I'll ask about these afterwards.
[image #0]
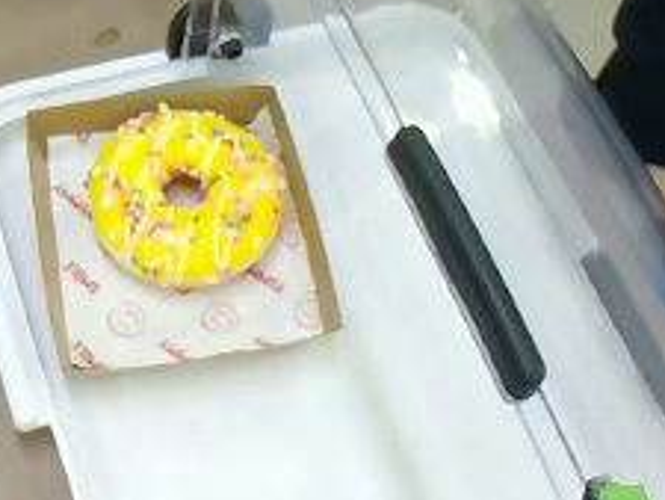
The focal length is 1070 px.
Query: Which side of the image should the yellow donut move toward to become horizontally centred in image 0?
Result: right
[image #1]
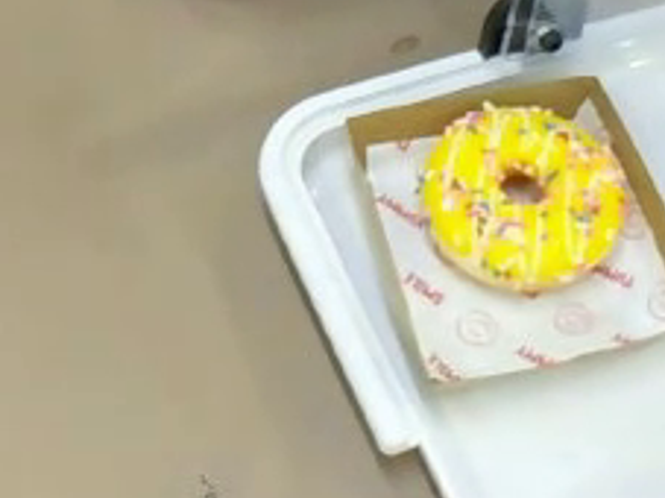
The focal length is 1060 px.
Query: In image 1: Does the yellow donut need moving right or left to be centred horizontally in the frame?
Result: left
